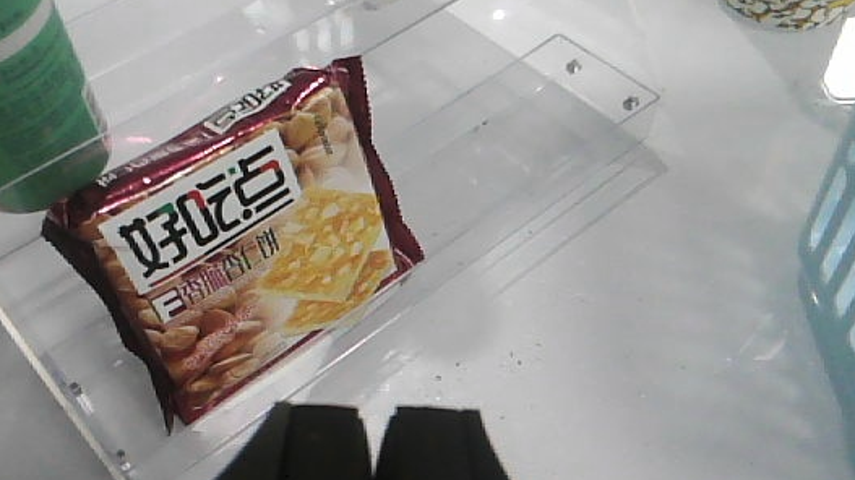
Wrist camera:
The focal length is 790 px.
What's the dark snack bag's width? Use a full sentence.
Answer: The breadth of the dark snack bag is about 13.4 cm.
